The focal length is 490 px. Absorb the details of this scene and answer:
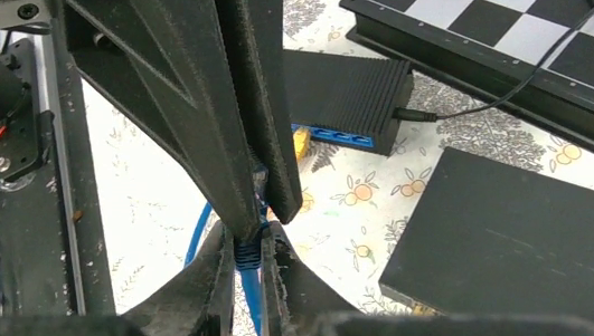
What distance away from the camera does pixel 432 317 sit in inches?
1.40

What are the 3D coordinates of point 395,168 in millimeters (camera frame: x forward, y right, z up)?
(346, 67, 0)

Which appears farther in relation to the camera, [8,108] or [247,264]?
[8,108]

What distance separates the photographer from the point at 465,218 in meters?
0.290

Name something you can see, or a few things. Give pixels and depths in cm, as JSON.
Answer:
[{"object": "flat plain black box", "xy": [533, 243], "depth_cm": 27.4}, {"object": "blue port strip", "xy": [342, 136], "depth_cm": 35.4}]

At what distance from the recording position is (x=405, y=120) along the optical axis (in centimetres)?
34.8

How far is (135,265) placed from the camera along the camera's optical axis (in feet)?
1.162

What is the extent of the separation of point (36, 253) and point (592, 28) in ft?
1.425

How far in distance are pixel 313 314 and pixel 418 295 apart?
211 mm

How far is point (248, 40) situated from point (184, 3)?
0.017 metres

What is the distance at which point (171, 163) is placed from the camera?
1.294 feet

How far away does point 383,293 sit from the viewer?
0.963 ft

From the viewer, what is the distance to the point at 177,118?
0.127m

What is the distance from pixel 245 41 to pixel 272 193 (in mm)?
39

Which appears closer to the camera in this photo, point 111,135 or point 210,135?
point 210,135

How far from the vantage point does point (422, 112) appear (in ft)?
1.131

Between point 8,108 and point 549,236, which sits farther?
point 8,108

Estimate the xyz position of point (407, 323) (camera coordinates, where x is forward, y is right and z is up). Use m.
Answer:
(0.035, 0.008, -0.011)
